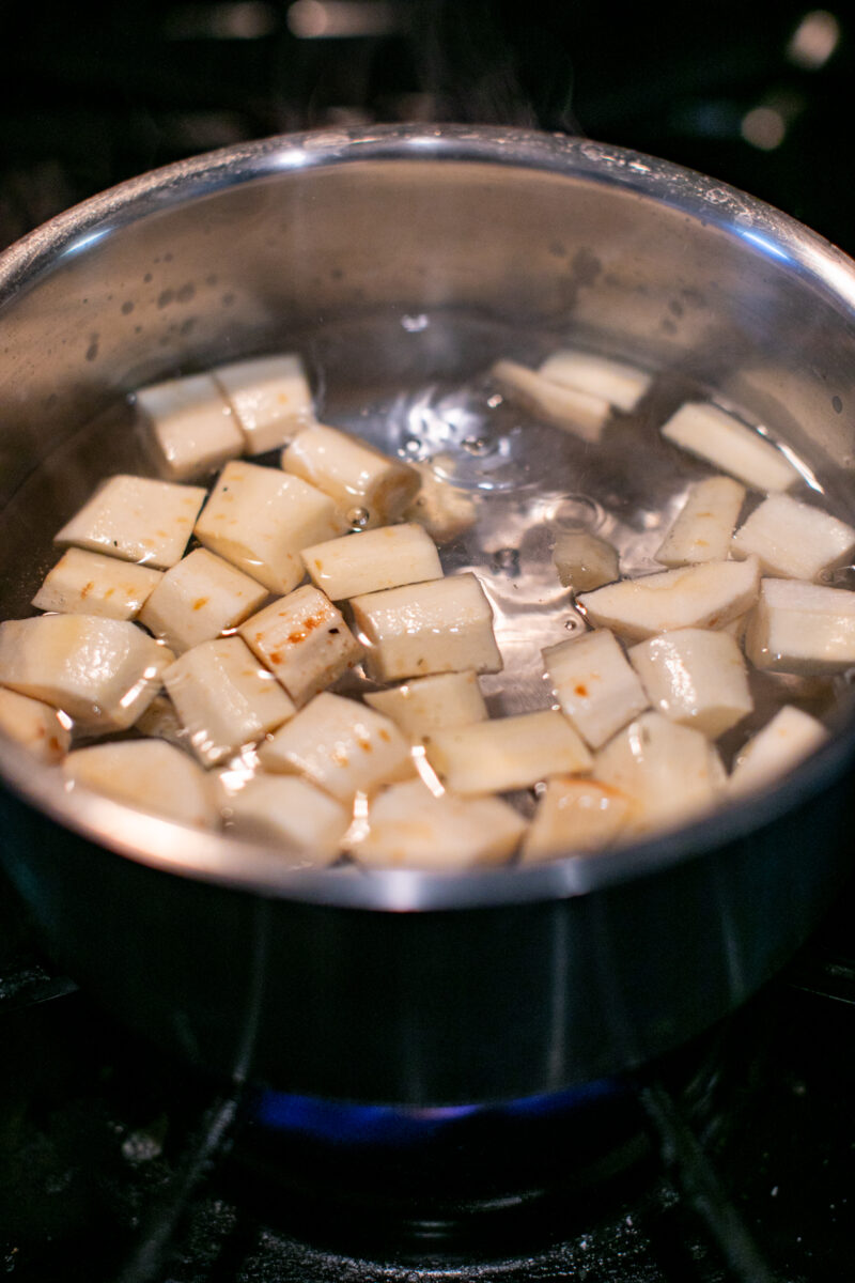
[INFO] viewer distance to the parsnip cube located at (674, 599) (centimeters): 33.4
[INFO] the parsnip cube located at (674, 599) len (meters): 0.037
